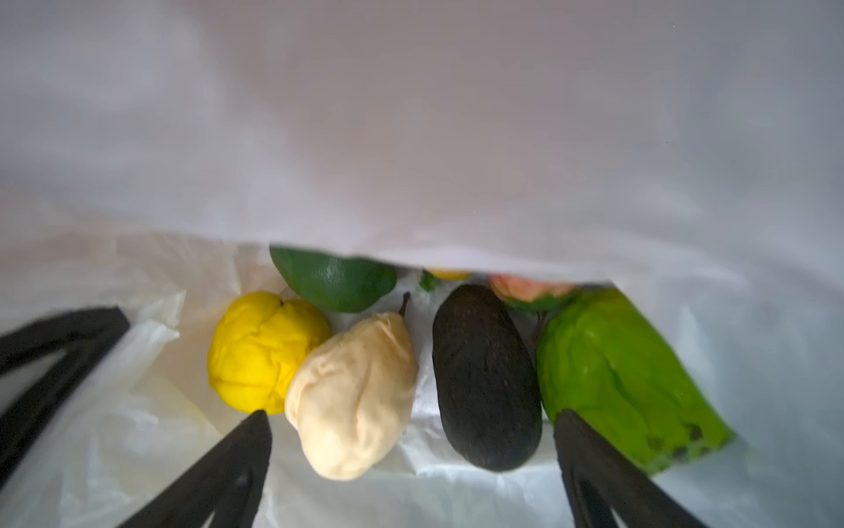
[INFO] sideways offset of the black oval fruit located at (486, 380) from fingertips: 1.3 in to the right
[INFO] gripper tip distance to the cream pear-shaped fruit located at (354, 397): 2.1 in
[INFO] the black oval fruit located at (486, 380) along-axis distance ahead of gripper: 1.4 in
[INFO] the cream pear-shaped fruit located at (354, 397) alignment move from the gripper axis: 1.1 in to the left, 1.1 in down
